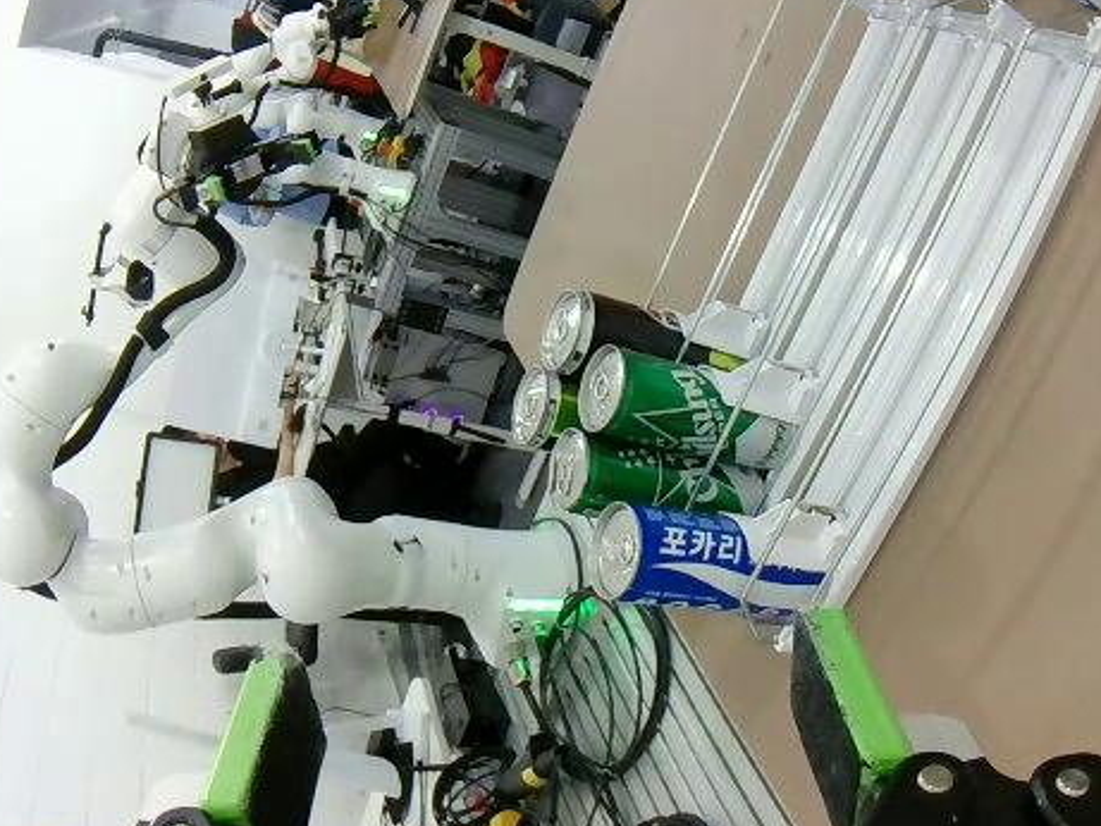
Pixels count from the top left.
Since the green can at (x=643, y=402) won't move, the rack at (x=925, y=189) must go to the left in the image to meet it.
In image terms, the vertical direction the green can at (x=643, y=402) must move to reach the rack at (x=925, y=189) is up.
